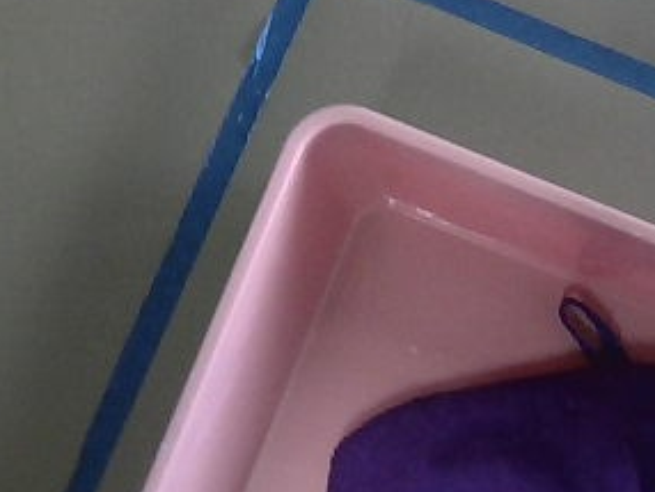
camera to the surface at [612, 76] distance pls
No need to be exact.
Close to 14 in.

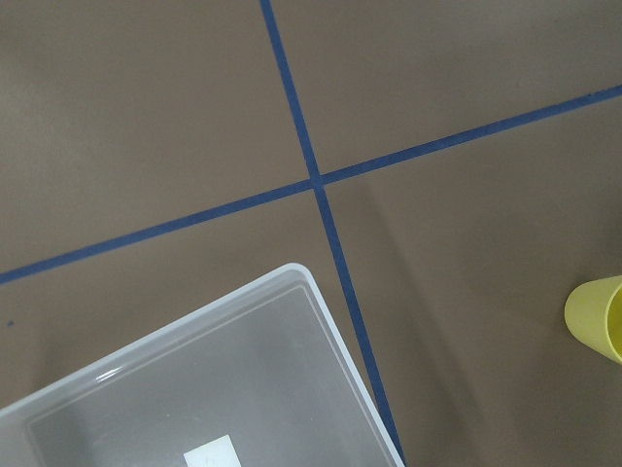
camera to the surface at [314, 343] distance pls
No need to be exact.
Close to 16 in.

